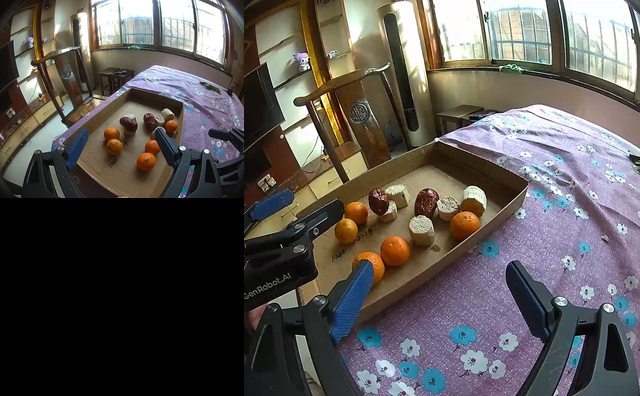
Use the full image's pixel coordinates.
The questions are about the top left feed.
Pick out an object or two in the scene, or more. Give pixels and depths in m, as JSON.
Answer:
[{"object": "tall air conditioner", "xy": [82, 50], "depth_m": 1.424}, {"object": "wooden chair", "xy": [67, 85], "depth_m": 0.613}, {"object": "shallow cardboard tray", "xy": [106, 106], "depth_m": 0.265}]

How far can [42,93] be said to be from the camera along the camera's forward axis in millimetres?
1338

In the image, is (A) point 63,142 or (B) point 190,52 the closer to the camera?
(A) point 63,142

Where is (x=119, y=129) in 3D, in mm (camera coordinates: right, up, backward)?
(-5, -70, -236)

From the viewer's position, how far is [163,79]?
19.61 inches

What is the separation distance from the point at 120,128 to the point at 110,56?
5.607 ft

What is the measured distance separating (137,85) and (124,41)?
150.2 cm

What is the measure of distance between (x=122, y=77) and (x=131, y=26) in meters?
1.034

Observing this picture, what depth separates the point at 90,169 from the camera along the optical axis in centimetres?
14.6

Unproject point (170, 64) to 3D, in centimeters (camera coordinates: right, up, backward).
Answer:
(72.2, 56.8, -117.8)

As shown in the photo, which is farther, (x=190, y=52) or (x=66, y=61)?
(x=190, y=52)

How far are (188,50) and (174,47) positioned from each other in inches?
9.74

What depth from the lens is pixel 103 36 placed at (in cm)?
163.3

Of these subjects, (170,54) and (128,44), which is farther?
(128,44)

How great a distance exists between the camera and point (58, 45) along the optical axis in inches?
48.45

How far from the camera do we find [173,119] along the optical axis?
25.7 centimetres

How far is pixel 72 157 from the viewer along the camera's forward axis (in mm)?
65

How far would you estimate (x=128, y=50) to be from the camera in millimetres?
1396
